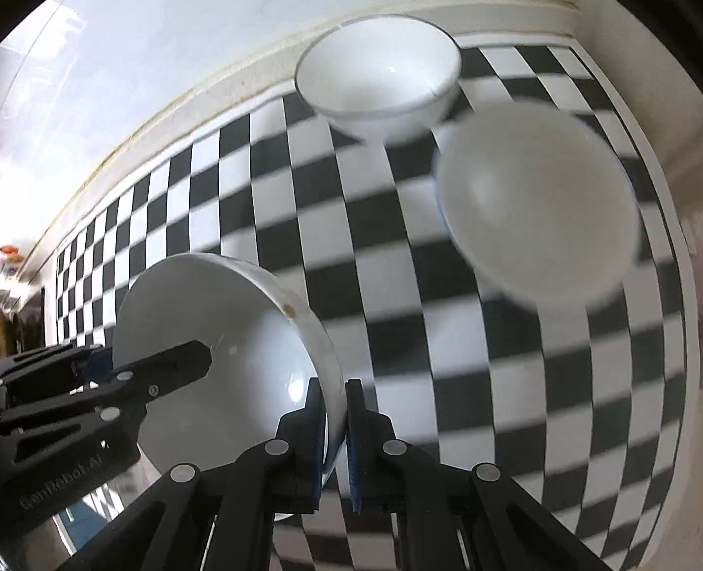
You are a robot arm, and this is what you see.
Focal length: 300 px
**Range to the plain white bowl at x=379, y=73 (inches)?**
It's roughly 8.5 inches from the lens.

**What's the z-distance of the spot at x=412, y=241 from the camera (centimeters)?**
Roughly 20.0 centimeters from the viewpoint.

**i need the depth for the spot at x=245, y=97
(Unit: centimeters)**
25.4 centimeters or so.

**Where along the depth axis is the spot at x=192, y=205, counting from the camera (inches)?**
Close to 10.2 inches.

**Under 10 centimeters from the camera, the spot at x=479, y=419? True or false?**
false

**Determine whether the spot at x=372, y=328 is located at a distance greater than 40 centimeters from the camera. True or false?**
false

